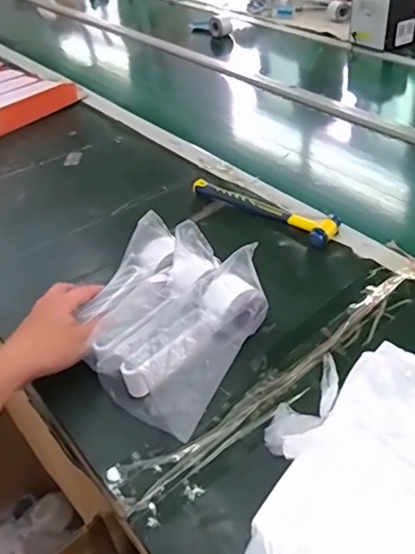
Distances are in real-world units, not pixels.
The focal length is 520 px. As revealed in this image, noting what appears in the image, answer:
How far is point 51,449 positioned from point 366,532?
461 millimetres

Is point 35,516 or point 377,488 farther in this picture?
point 35,516

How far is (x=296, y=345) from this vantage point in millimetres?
570

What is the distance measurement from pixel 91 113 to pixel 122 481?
83.2 centimetres

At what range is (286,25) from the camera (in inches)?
60.79

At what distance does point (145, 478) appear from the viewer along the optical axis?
1.582ft

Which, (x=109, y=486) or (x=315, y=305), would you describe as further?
(x=315, y=305)

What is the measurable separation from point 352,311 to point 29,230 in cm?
48.4

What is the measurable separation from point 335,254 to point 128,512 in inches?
15.40

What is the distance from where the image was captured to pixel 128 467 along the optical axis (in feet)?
1.605

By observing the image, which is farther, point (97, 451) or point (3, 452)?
point (3, 452)

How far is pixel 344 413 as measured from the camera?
443 mm

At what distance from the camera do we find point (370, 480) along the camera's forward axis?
1.325ft

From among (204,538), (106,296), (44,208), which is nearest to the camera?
(204,538)

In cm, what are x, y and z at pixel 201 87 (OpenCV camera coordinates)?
(-1.9, -70.1, 186.4)

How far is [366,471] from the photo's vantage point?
40.9 cm

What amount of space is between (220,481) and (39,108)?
880mm

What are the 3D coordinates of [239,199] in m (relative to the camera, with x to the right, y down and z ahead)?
(0.049, -0.118, 0.768)

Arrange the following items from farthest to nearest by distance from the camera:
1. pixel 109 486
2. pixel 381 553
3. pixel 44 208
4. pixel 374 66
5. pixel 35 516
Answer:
pixel 374 66
pixel 35 516
pixel 44 208
pixel 109 486
pixel 381 553

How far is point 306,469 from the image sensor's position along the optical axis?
41.5 cm

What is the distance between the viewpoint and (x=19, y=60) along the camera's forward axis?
144.5 centimetres

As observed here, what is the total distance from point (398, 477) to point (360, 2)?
4.017ft

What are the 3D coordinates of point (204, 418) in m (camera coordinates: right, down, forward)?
(0.000, 0.134, 0.515)
